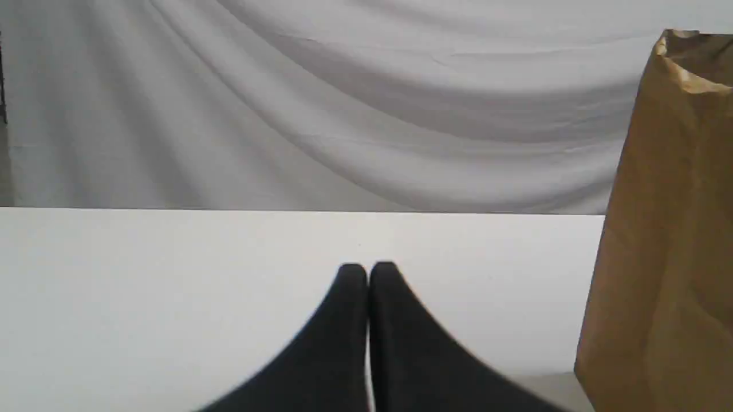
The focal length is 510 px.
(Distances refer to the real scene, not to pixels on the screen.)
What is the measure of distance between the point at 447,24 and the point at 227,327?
0.779 m

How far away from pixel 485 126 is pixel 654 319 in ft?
2.688

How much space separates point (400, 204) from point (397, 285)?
3.463ft

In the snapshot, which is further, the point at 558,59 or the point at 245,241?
the point at 558,59

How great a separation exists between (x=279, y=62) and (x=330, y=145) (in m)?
0.197

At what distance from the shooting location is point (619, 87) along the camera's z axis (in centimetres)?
109.7

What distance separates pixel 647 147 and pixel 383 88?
2.482 feet

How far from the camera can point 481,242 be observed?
63.5 cm

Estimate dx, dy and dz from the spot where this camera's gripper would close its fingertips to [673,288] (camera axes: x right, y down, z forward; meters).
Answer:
(0.180, 0.036, 0.180)

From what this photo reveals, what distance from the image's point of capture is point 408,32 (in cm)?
103.1

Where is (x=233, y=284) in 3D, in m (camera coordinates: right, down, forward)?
(-0.130, 0.112, 0.530)

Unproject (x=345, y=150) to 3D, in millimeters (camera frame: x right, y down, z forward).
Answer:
(-31, -53, 1085)

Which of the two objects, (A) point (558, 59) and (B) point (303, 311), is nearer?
(B) point (303, 311)

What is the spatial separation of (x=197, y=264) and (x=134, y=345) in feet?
0.449

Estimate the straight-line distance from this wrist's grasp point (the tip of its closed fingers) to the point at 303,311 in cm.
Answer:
38.6

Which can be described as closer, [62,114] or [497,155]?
[62,114]

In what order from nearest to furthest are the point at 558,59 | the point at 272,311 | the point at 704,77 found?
the point at 704,77 → the point at 272,311 → the point at 558,59

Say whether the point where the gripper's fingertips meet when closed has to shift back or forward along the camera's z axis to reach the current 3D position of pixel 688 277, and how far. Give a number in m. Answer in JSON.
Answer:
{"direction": "forward", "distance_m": 0.168}

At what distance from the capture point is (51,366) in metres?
0.412

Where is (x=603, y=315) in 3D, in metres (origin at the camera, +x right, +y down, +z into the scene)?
(0.176, 0.101, 0.375)

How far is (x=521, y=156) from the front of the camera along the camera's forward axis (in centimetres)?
114.3

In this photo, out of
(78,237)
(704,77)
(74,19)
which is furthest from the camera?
(74,19)

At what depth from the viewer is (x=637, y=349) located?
0.337 metres

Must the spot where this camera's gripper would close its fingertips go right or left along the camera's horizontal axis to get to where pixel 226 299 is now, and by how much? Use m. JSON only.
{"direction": "left", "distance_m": 0.133}

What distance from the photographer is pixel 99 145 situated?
0.957 metres

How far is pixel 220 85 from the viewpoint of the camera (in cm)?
99.3

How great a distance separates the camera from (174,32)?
935mm
